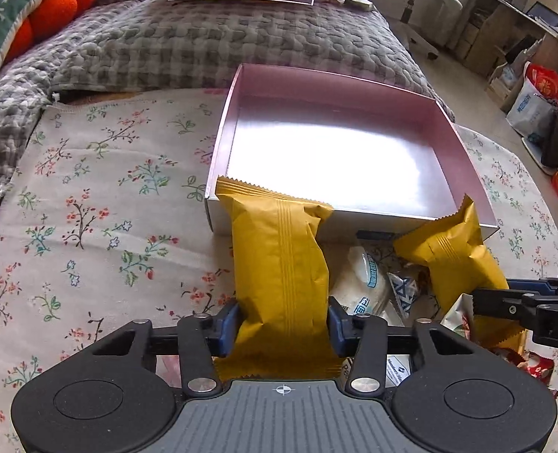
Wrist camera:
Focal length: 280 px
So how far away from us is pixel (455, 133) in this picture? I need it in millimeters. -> 261
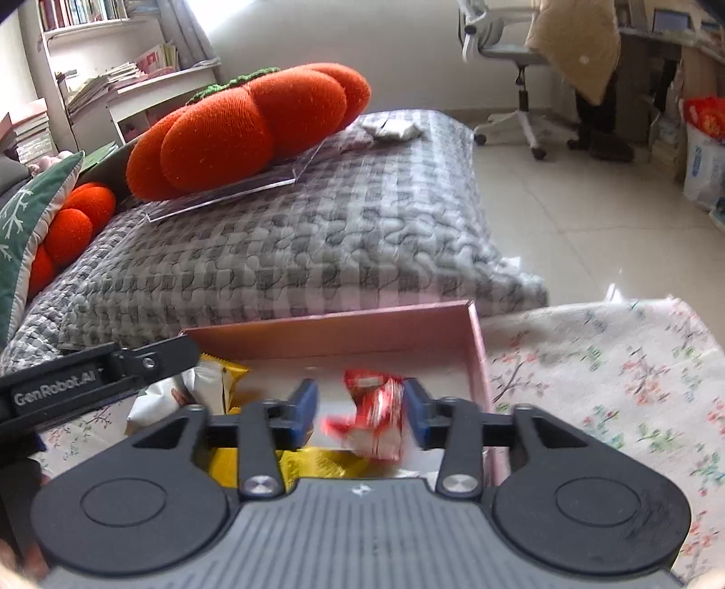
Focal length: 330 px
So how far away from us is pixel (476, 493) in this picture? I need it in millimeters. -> 54
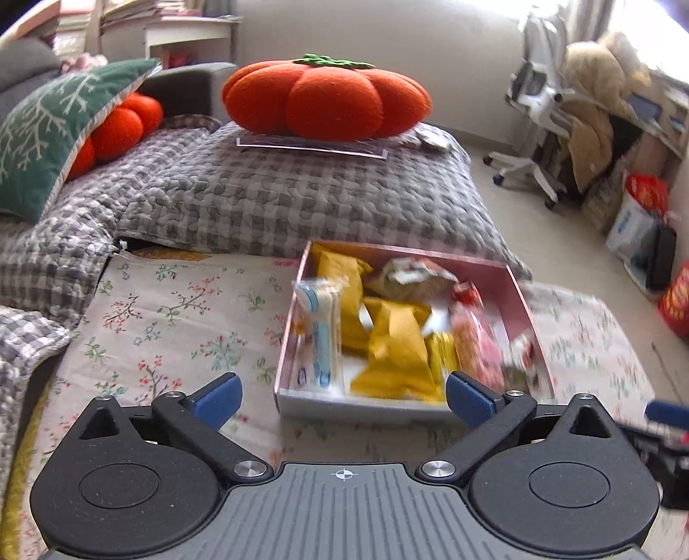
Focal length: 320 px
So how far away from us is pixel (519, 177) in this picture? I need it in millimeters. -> 1668
